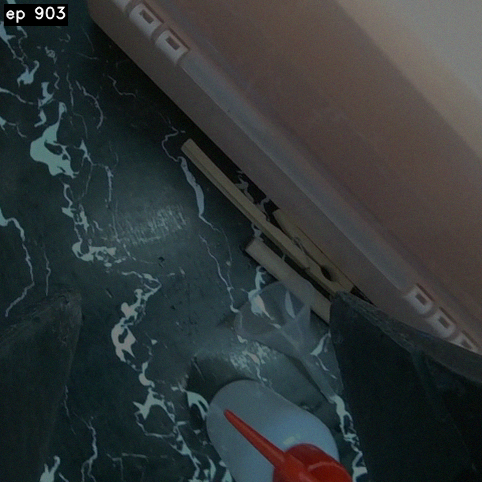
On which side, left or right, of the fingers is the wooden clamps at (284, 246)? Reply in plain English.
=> I'd say right.
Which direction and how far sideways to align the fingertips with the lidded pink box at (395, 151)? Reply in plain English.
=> Should be 8.4 centimeters right.
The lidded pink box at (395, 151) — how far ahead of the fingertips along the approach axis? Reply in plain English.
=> 7.2 centimeters.
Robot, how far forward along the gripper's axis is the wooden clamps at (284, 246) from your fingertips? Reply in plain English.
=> Something like 13.7 centimeters.
